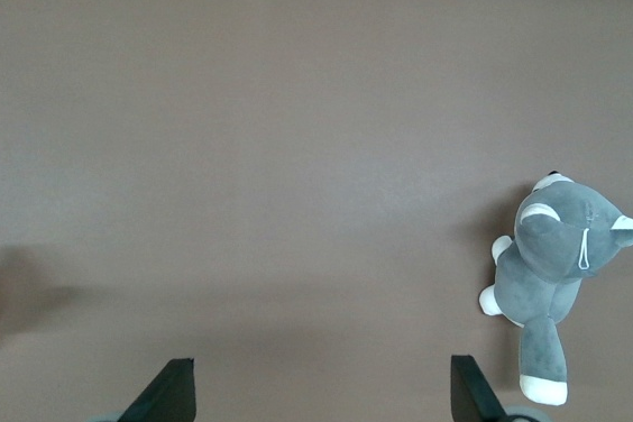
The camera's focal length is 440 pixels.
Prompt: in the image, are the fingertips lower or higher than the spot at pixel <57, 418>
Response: In the image, the fingertips appear higher than the spot at pixel <57, 418>.

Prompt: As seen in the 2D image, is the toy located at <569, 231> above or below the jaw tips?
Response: The toy located at <569, 231> appears above the jaw tips in the 2D image.

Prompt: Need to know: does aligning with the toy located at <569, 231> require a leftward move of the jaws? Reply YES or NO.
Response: NO

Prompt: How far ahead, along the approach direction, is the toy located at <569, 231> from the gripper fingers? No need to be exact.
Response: It's 30 centimeters.

